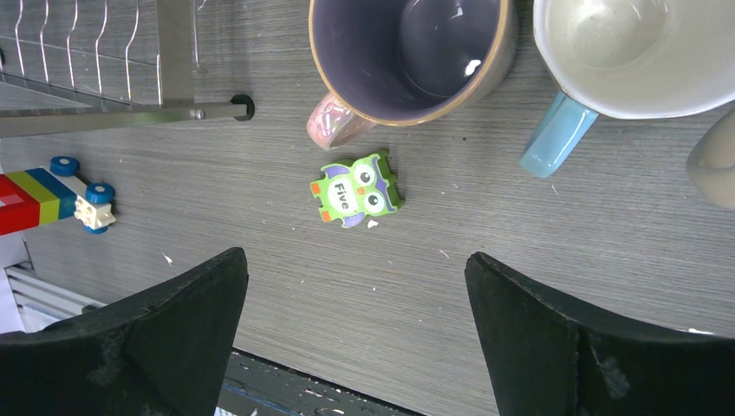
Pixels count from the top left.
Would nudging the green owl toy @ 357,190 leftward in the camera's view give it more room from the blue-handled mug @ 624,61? yes
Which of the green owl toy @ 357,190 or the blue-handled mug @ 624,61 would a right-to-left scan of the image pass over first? the blue-handled mug
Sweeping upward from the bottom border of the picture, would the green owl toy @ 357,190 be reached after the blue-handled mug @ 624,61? no
